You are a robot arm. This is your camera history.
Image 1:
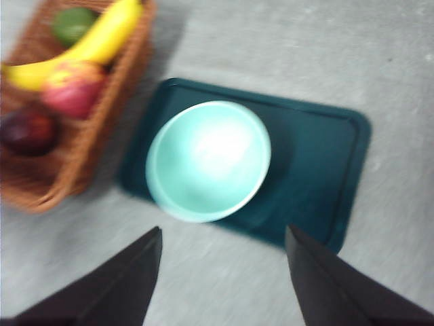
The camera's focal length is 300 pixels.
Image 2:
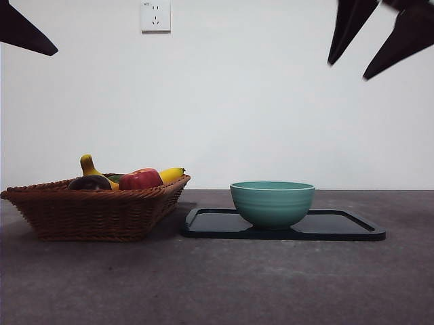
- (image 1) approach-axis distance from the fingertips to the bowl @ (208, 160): 23.0 centimeters
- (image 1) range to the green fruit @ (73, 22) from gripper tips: 42.2 centimeters
